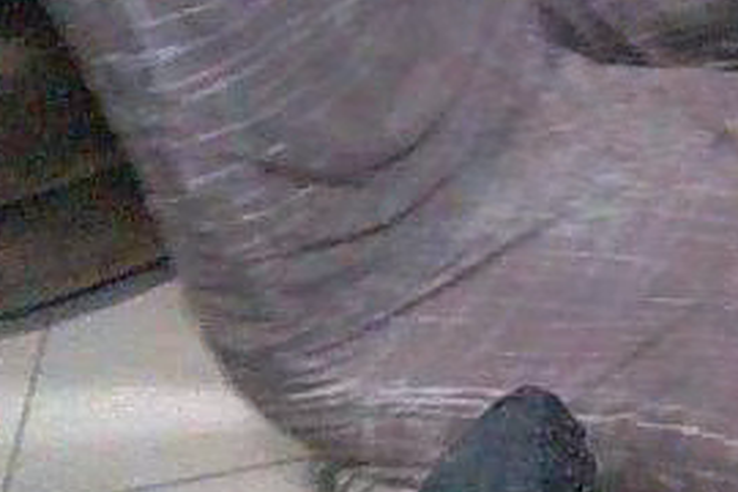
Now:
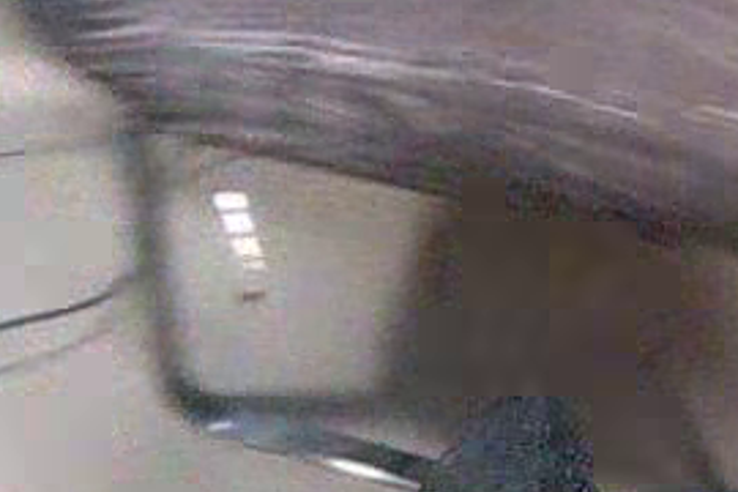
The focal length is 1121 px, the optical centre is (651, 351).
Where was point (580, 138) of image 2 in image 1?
[722, 471]
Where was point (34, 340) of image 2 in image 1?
out of view
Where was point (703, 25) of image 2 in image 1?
out of view
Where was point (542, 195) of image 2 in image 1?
out of view
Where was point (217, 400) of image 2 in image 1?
out of view
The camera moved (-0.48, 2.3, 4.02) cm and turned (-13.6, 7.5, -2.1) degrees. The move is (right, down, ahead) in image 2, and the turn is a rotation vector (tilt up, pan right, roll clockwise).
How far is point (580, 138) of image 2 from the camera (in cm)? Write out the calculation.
Match in image 1: (722, 471)
Lens distortion: small
With the camera's turn undone = (722, 471) rotated by (13.6, -7.5, 2.1) degrees = (575, 203)
Shift in y = 203 − 138 = 65 px
Pixels from centre = 203 − 351 = -148 px
Depth = (focal length × move down − pixels from centre × move ahead) ÷ shift = (1121 × 2.3 − (-148) × 4.02) ÷ 65 = (2578.3 − (-594.96)) ÷ 65 = 3173.26 ÷ 65 = 48.8 cm
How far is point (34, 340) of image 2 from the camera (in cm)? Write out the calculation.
Match in image 1: out of view, so can't triangulate
Depth ≈ 85.1 cm
